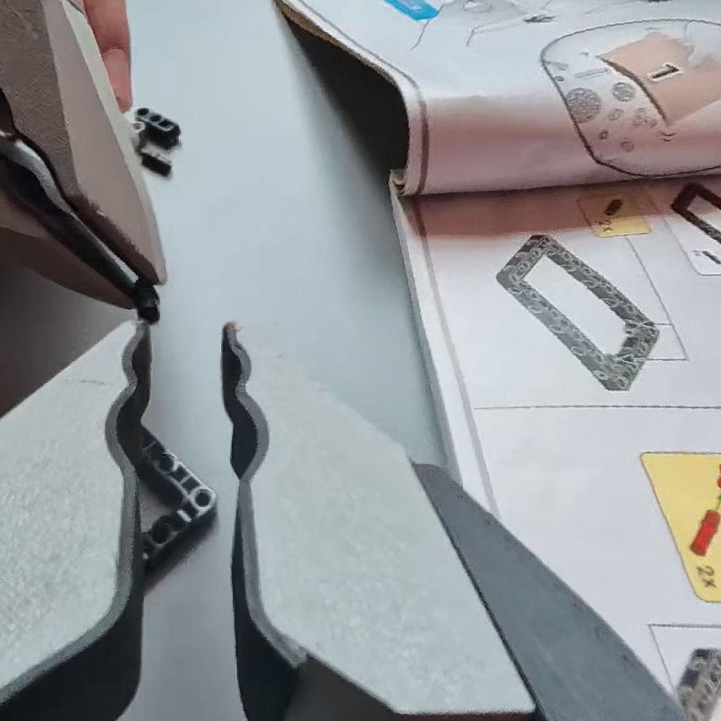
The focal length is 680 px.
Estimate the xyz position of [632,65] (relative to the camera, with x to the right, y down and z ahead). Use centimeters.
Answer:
(8.9, -10.2, 27.8)

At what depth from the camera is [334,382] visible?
0.742 feet

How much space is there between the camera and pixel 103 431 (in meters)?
0.09

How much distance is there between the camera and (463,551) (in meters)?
0.09

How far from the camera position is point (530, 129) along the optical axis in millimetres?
259

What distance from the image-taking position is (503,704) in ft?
0.22

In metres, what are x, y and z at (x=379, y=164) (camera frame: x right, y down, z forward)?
(0.003, -0.080, 0.300)

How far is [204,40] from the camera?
1.159 feet

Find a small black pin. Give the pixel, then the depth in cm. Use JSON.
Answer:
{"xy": [148, 304], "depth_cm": 14.6}

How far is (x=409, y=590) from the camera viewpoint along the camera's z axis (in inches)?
3.11

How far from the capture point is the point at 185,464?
190mm
